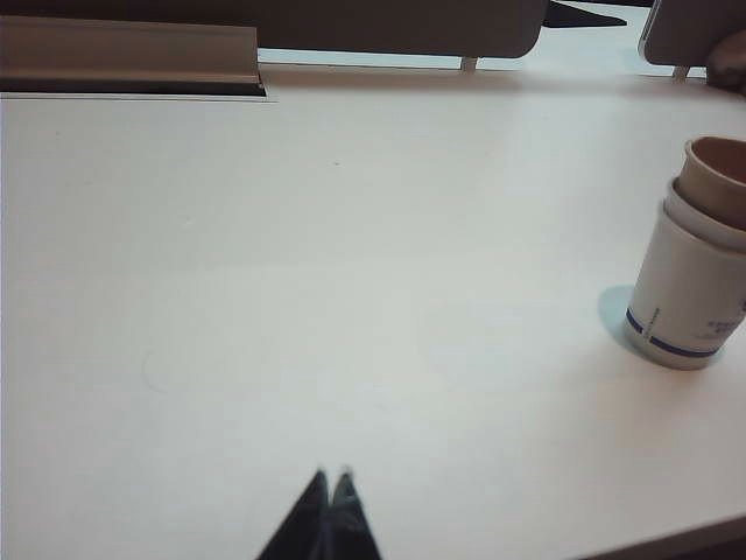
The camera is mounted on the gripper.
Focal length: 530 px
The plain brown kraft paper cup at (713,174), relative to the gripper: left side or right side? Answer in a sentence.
The plain brown kraft paper cup at (713,174) is positioned to the gripper's right.
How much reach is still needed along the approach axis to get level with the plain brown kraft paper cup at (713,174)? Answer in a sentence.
Measured along the approach axis, the fingertips are short of the plain brown kraft paper cup at (713,174) by 18.4 cm.
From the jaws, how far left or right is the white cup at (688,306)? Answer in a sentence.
To line the gripper up with the white cup at (688,306), it needs to move 17.4 cm right.
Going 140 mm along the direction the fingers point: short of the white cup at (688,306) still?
Yes
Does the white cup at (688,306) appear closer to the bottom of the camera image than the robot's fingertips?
No.
